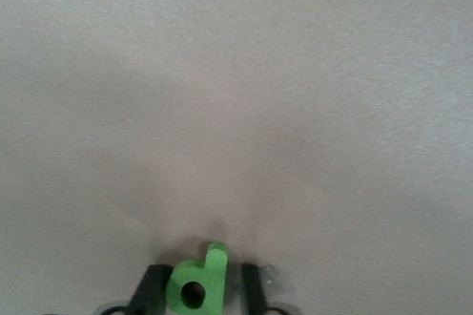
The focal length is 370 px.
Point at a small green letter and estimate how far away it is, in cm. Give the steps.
Pixel: (196, 283)
Opposite edges: (170, 277), (224, 283)
Size in pixels = sqrt((224 - 170)^2 + (283 - 277)^2) = 54 px
Physical size: about 2.1 cm
Depth = focal length * physical size / size in pixels = 370 * 2.1 / 54 = 14.4 cm
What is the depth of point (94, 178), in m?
0.151
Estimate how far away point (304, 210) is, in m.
0.148
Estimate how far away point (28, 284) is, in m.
0.161
